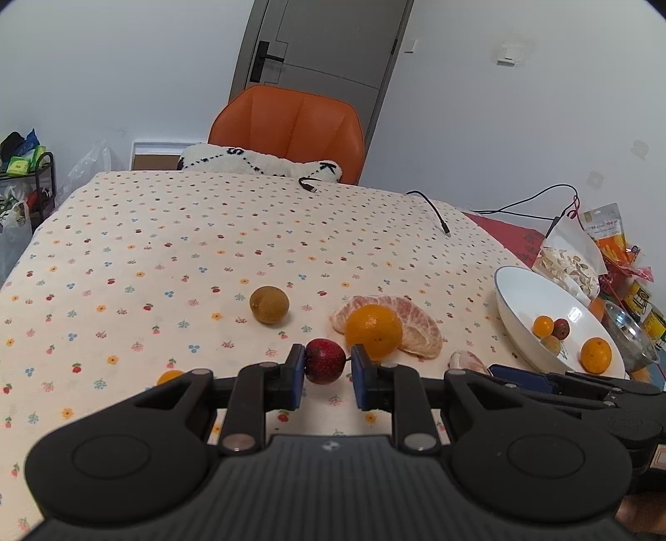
Ranking point (172, 398) and point (454, 97) by depth, the farther comes out as point (454, 97).
In this image, point (382, 196) is behind point (451, 344) by roughly 0.330 m.
The depth at point (385, 248) is 0.372 m.
The direct distance between point (451, 344) and point (172, 398) works out to 0.233 m.
The depth of point (541, 72) is 0.751 m.
Judging by eye, point (373, 113) is 1.714 m from the camera.
The Euclidean distance from point (382, 196) to point (454, 97) measures 1.020 m.
